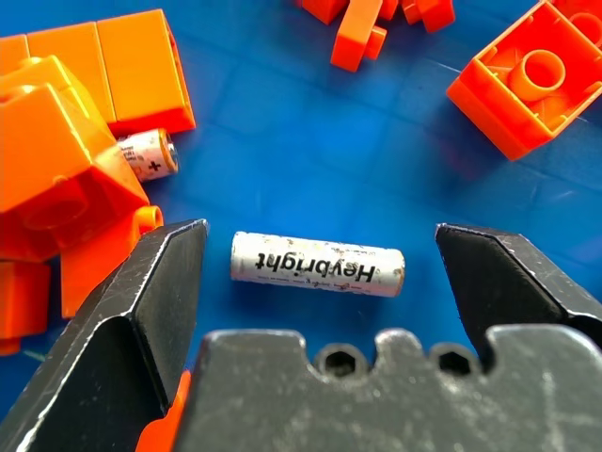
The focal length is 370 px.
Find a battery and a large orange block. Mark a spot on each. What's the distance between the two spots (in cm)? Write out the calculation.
Battery: pixel (268, 259), depth ≈ 10.5 cm
Large orange block: pixel (143, 65), depth ≈ 11.2 cm
Gap across the image ≈ 7.0 cm
Depth gap = 11.2 − 10.5 = 0.7 cm
Straight-line distance = √(gap across the image² + depth gap²) = √(7.0² + 0.7²) = 7.0 cm
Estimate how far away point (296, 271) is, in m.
0.106
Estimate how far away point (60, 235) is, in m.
0.098
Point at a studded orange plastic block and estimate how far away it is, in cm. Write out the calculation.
Pixel: (87, 263)
Edge pixels: (61, 290), (141, 207)
Span in pixels = √((141 − 61)² + (290 − 207)²) = 115 px
True span ≈ 3.0 cm
Distance = focal length × true span ÷ span in pixels = 370 × 3.0 ÷ 115 = 9.7 cm
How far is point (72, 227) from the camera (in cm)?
9.8
